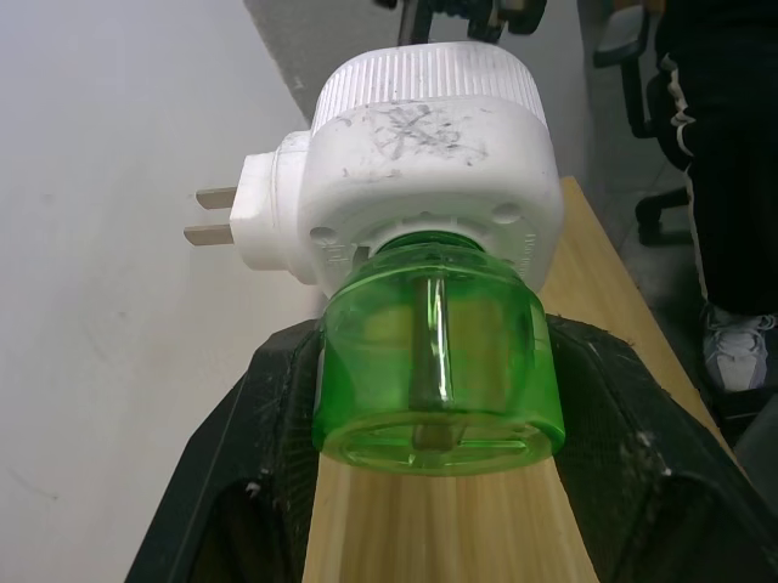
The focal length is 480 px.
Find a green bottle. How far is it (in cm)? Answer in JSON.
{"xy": [439, 381], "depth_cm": 6.8}
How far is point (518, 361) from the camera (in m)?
0.073
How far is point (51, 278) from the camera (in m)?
0.256
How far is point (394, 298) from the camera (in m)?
0.075
